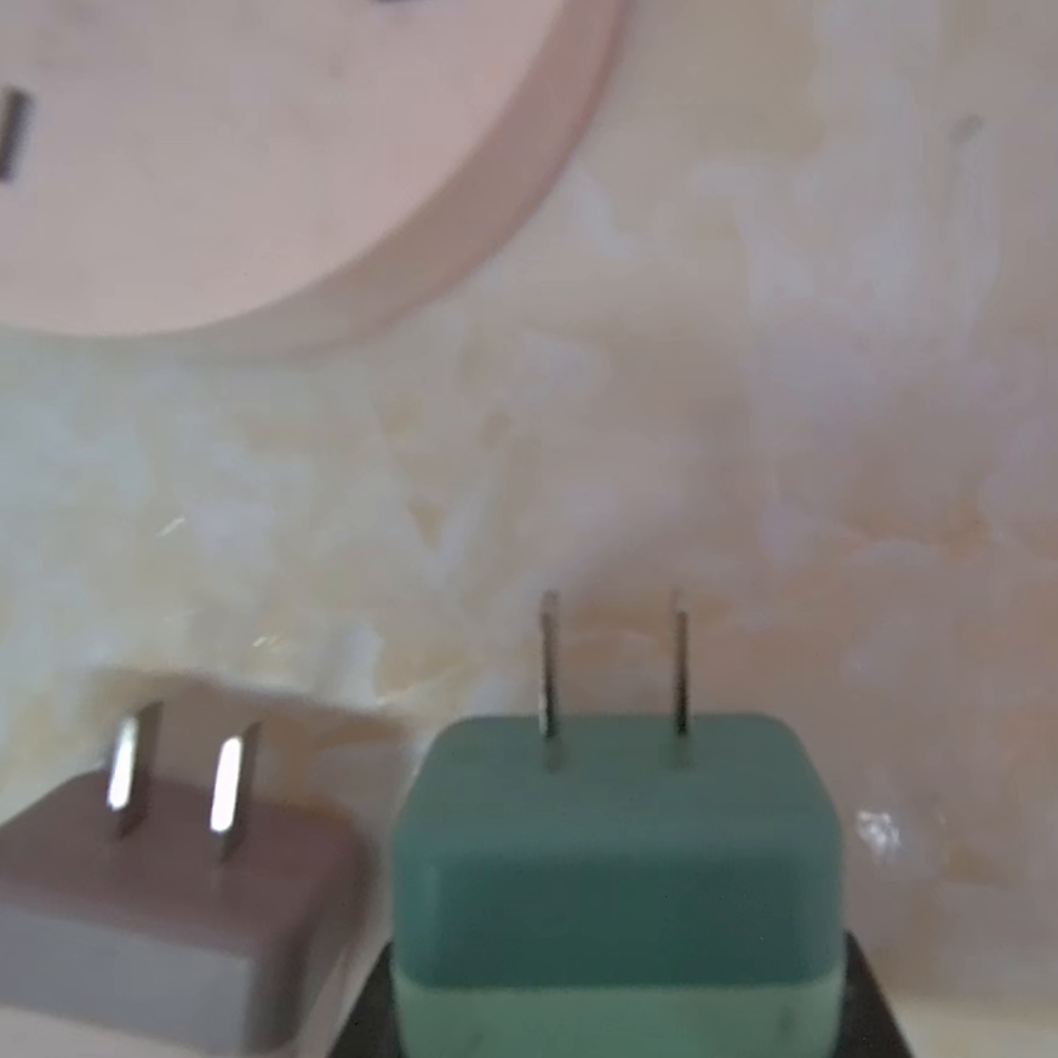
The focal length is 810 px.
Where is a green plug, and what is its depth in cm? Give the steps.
Location: (615, 851)
Opposite edges: (394, 921), (842, 921)
Size in pixels = 842 - 394 = 448 px
Physical size ≈ 3.9 cm
Distance from the camera = focal length · physical size / size in pixels = 810 · 3.9 / 448 = 7.1 cm
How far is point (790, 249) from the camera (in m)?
0.10
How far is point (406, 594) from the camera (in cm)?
11.0
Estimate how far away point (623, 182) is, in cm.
10.2
